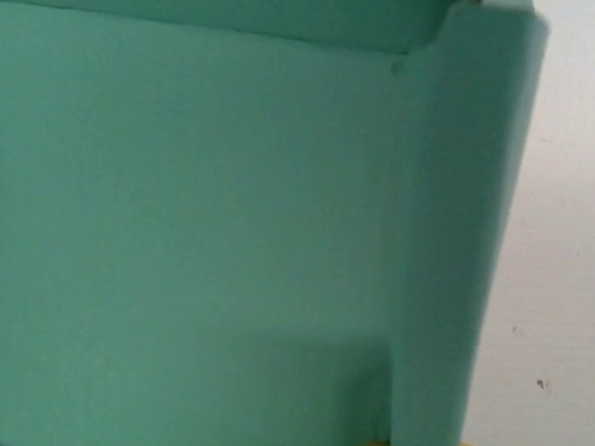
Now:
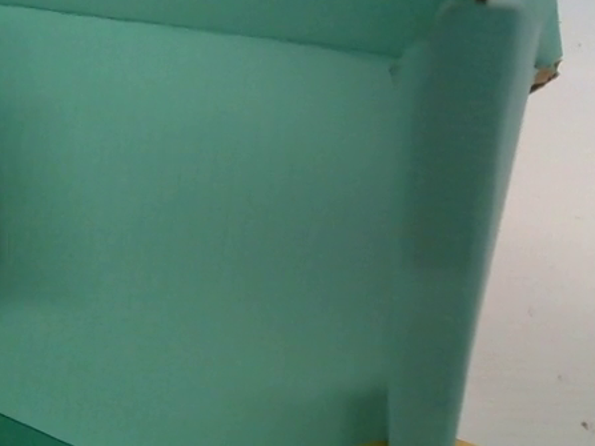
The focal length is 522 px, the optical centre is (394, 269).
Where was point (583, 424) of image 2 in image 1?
[539, 382]
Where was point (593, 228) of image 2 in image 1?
[561, 152]
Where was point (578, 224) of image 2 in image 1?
[544, 148]
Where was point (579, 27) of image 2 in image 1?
out of view
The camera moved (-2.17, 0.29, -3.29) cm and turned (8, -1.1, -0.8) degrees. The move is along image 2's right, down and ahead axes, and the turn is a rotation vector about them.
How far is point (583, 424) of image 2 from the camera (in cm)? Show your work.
Match in image 1: (539, 382)
Lens distortion: small
Corrected for the turn = (539, 382) rotated by (-8, 1.1, 0.8) degrees = (554, 464)
Disparity in y = 464 - 424 = 40 px
Pixels from centre = 464 - 269 = 195 px
Depth = (focal length · move down - pixels from centre · move ahead) / disparity = (522 · 0.29 - 195 · (-3.29)) / 40 = (151.38 - (-641.55)) / 40 = 792.93 / 40 = 19.8 cm
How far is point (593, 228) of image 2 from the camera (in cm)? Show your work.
Match in image 1: (561, 152)
Lens distortion: small
Corrected for the turn = (561, 152) rotated by (-8, 1.1, 0.8) degrees = (570, 229)
Disparity in x = 570 - 593 = -23 px
Pixels from centre = 570 - 394 = 176 px
Depth = (focal length · move right - pixels from centre · move ahead) / disparity = (522 · (-2.17) - 176 · (-3.29)) / (-23) = (-1132.74 - (-579.04)) / (-23) = -553.7 / (-23) = 24.1 cm
